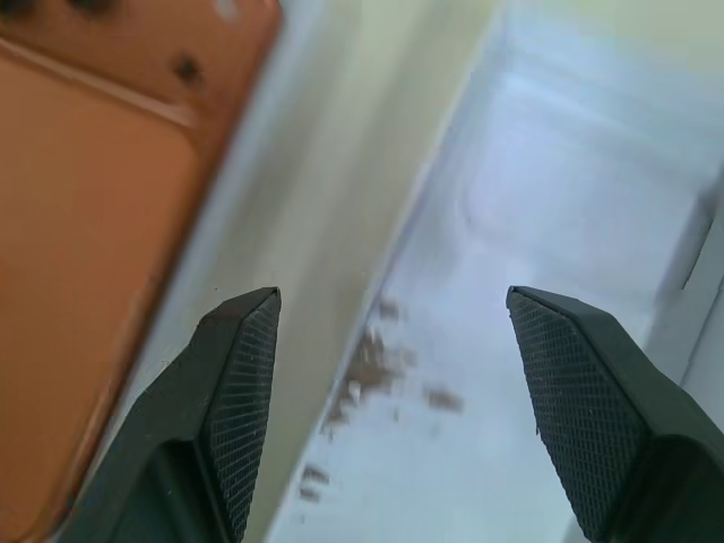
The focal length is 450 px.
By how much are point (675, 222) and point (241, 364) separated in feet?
0.514

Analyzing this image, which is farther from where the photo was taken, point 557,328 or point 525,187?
point 525,187

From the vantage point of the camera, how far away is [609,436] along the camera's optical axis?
0.065m

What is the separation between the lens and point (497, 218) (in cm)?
15.5

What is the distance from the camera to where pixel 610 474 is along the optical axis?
0.064 meters

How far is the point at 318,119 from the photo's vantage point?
0.519ft

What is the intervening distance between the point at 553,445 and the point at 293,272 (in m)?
0.097

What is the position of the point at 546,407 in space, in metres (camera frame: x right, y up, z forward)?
(0.037, -0.027, 0.086)

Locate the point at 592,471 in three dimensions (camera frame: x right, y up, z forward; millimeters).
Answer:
(37, -31, 69)

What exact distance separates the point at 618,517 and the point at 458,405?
0.086m

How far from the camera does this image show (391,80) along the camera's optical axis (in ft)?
0.519

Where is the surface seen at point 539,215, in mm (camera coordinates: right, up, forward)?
(64, 19, 155)

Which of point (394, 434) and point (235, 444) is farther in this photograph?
point (394, 434)

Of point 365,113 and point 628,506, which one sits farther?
point 365,113

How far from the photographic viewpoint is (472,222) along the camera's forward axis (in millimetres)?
155

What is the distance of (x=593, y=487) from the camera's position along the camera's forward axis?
0.226 ft

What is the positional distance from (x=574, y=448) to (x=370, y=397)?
8.3cm

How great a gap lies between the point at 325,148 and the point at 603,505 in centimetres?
12.9

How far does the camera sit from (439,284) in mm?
153

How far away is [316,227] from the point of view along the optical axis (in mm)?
155
